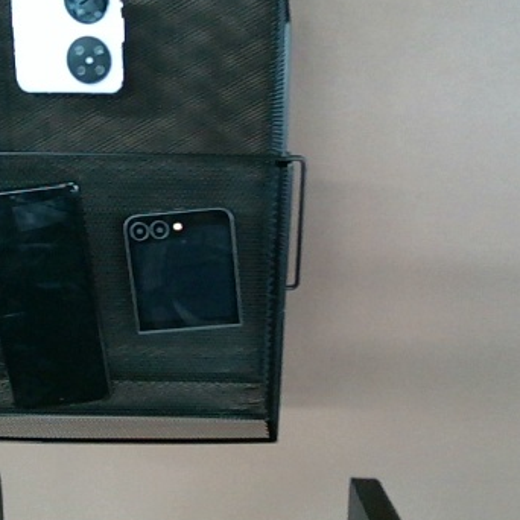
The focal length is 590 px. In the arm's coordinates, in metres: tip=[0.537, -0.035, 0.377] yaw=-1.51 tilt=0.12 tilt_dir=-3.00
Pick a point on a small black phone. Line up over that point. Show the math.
Small black phone: pixel (181, 271)
Spot straight below the gripper: (196, 285)
Error right in the image ≈ -0.009 m
Error up in the image ≈ 0.011 m
Image right, in the arm's axes = (cos(yaw), sin(yaw)) = (cos(-1.51), sin(-1.51)) = (0.061, -0.998)
Image up, in the arm's axes = (-sin(yaw), cos(yaw)) = (0.998, 0.061)
Move = error right × image right + error up × image up = -0.009 × (0.061, -0.998) + 0.011 × (0.998, 0.061) = (0.010, 0.010) m
Goal = tip + move = (0.537, -0.035) + (0.010, 0.010) = (0.547, -0.025) m
Length of the move = √(0.010² + 0.010²) = 0.014 m
Lined up already (within 0.02 m)? 0.014 < 0.02, so yes
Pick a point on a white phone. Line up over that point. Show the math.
White phone: pixel (67, 28)
Spot straight below the gripper: (196, 285)
Error right in the image ≈ -0.087 m
Error up in the image ≈ 0.172 m
Image right, in the arm's axes = (cos(yaw), sin(yaw)) = (cos(-1.51), sin(-1.51)) = (0.061, -0.998)
Image up, in the arm's axes = (-sin(yaw), cos(yaw)) = (0.998, 0.061)
Move = error right × image right + error up × image up = -0.087 × (0.061, -0.998) + 0.172 × (0.998, 0.061) = (0.166, 0.097) m
Goal = tip + move = (0.537, -0.035) + (0.166, 0.097) = (0.703, 0.062) m
Length of the move = √(0.166² + 0.097²) = 0.192 m
Lined up already (within 0.02 m)? 0.192 ≥ 0.02, so no
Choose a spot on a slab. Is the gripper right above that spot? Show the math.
Slab: pixel (41, 294)
Spot straight below the gripper: (196, 285)
Error right in the image ≈ -0.104 m
Error up in the image ≈ -0.005 m
Image right, in the arm's axes = (cos(yaw), sin(yaw)) = (cos(-1.51), sin(-1.51)) = (0.061, -0.998)
Image up, in the arm's axes = (-sin(yaw), cos(yaw)) = (0.998, 0.061)
Move = error right × image right + error up × image up = -0.104 × (0.061, -0.998) + (-0.005) × (0.998, 0.061) = (-0.011, 0.103) m
Goal = tip + move = (0.537, -0.035) + (-0.011, 0.103) = (0.526, 0.068) m
Length of the move = √((-0.011)² + 0.103²) = 0.104 m
Lined up (within 0.02 m)? 0.104 ≥ 0.02, so no
